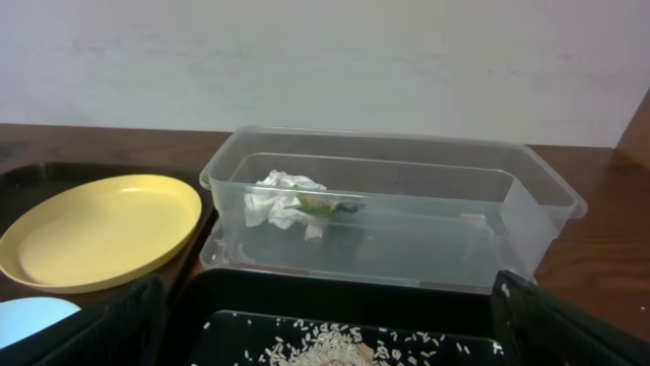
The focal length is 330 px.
- How far away does pixel (142, 313) sit from the point where this was shot? (Unit: mm) Digits only.
= 85
- What is the direct line distance between pixel (142, 313) and pixel (232, 117)? (Unit: mm) Digits only.
= 545
- Guess how far pixel (302, 153) is from the lens. (Unit: mm) Digits only.
= 381
